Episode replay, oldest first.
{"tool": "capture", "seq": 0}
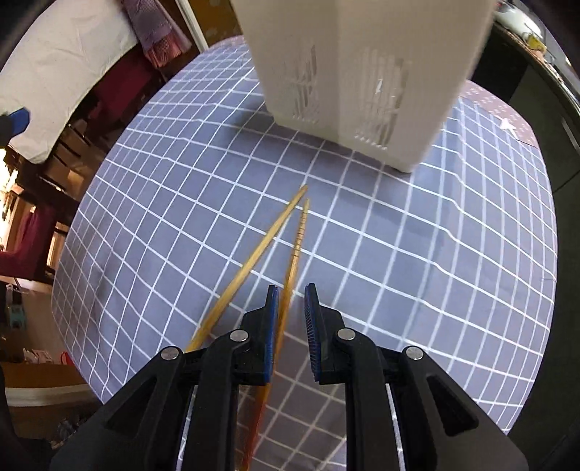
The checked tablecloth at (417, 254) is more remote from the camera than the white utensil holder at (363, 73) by 4.4 centimetres.
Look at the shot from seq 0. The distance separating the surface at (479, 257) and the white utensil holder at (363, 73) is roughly 15.6 centimetres.
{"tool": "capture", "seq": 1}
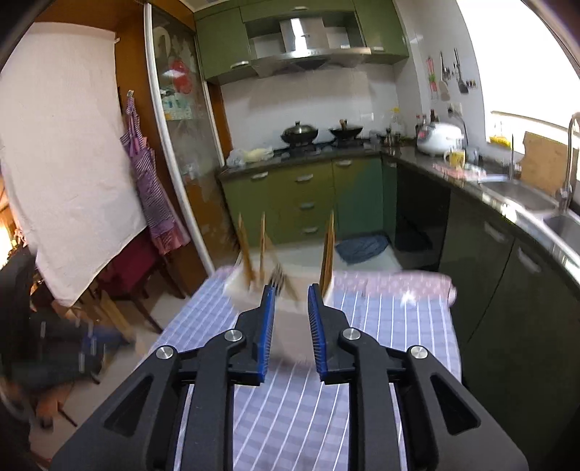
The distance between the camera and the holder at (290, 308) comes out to 24.8 centimetres.
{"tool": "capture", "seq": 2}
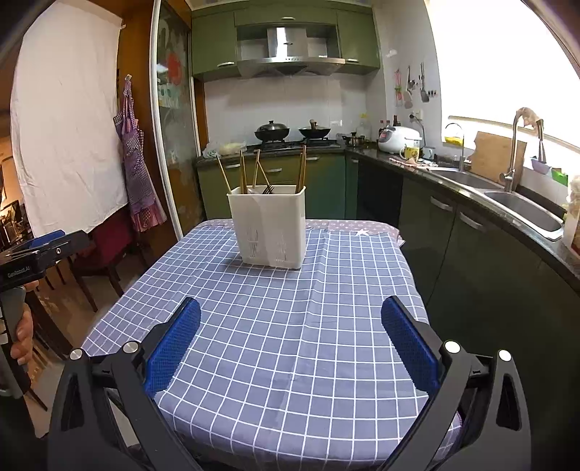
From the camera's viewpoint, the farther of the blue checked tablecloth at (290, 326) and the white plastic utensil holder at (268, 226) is the white plastic utensil holder.
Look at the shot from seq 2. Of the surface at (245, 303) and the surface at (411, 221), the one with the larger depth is the surface at (411, 221).
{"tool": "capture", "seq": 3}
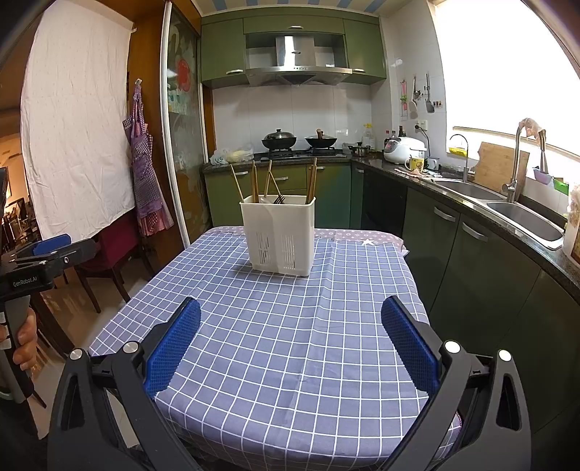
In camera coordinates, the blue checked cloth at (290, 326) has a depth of 34.5 centimetres.
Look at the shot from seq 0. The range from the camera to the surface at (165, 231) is 17.1 centimetres.
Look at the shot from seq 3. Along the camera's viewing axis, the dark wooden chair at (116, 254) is 114.3 centimetres out.
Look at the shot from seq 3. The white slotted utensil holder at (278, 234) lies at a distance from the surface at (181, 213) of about 112.0 centimetres.
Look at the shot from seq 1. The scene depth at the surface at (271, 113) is 186.8 centimetres.
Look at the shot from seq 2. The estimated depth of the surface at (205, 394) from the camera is 21.9 centimetres.
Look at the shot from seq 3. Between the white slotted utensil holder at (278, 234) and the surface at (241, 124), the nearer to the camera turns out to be the white slotted utensil holder at (278, 234).
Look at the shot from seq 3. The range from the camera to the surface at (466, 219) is 61.5 centimetres.
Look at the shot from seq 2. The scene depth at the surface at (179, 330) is 8.6 centimetres.
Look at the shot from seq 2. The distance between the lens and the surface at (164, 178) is 117.4 centimetres.
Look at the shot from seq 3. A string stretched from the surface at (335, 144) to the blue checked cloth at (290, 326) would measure 226.1 centimetres.
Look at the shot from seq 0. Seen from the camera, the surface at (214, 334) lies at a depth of 14.1 centimetres.
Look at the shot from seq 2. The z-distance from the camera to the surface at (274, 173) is 181.4 centimetres.
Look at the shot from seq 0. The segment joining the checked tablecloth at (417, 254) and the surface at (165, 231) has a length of 19.8 centimetres.
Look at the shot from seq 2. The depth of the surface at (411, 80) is 127.8 centimetres.
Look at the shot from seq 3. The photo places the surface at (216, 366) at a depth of 27.4 centimetres.
